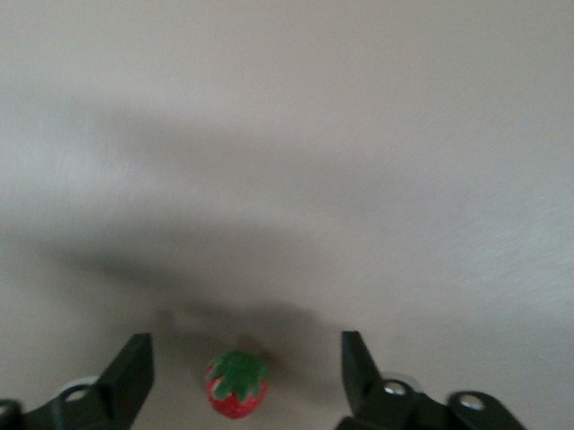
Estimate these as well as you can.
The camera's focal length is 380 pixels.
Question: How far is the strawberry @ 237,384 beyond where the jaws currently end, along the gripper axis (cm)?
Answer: 1.0 cm

